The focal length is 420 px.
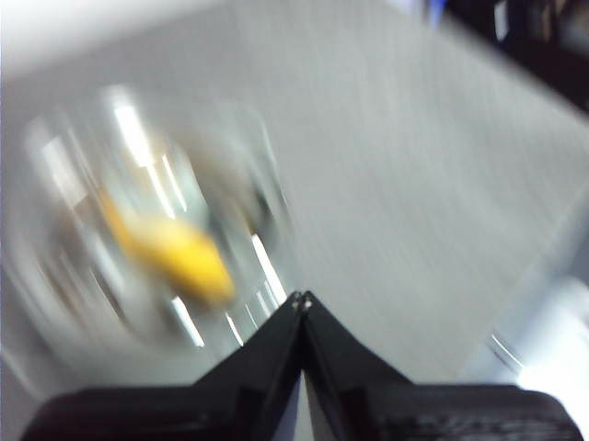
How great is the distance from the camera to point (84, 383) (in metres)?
0.403

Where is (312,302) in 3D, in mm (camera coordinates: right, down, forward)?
(3, 25, 129)

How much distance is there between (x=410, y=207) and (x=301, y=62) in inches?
13.86

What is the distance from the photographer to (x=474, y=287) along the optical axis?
55.3cm

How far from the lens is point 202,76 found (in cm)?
70.8

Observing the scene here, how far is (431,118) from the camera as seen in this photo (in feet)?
2.460

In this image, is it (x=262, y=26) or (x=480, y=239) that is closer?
(x=480, y=239)

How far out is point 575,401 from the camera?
1.515 ft

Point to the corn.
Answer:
(176, 253)

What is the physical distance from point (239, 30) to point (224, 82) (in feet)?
0.501

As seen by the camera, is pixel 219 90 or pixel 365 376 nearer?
pixel 365 376

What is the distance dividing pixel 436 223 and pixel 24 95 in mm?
644

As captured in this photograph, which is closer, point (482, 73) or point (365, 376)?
point (365, 376)

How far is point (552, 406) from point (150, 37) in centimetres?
83.4

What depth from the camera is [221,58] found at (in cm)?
74.2

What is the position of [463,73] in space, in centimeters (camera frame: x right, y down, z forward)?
(32.1, -29.4, 83.2)

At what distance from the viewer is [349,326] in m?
0.495

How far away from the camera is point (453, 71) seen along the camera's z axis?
2.729ft
